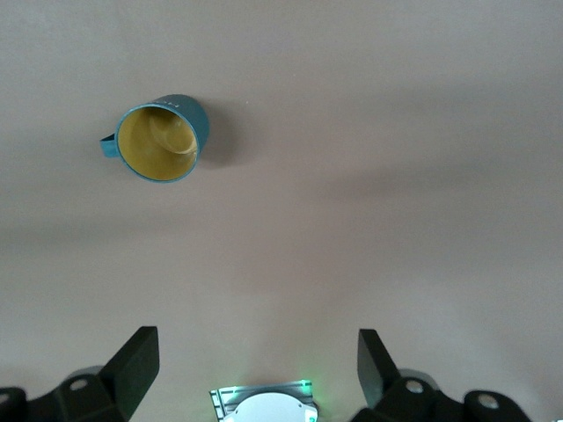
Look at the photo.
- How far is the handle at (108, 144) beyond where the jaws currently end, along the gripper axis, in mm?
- approximately 201 mm
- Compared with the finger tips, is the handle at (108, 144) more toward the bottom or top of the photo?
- top
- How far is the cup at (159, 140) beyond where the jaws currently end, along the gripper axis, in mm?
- approximately 282 mm
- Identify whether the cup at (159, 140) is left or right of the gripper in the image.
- left
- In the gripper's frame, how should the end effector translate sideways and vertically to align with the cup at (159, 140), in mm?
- left 143 mm and up 119 mm
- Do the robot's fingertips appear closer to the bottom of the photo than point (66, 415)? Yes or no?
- no
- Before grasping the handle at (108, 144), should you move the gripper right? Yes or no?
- no
